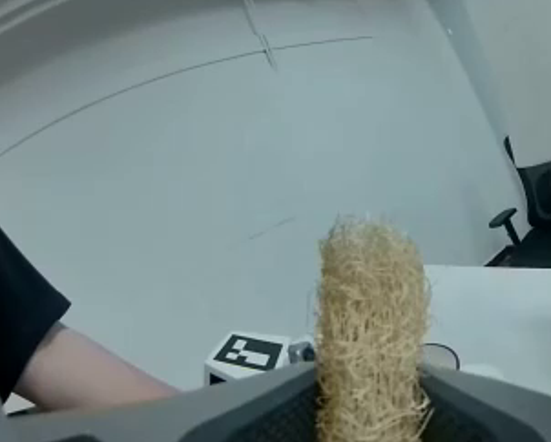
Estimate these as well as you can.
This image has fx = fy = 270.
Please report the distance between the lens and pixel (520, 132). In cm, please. 16.5 centimeters
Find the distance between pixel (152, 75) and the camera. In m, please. 1.688 meters
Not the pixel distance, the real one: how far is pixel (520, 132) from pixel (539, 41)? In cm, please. 7.9 centimeters
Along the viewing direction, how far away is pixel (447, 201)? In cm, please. 176.3 centimeters
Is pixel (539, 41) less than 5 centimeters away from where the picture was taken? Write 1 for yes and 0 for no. 0
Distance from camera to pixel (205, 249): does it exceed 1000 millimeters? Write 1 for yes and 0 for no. 1
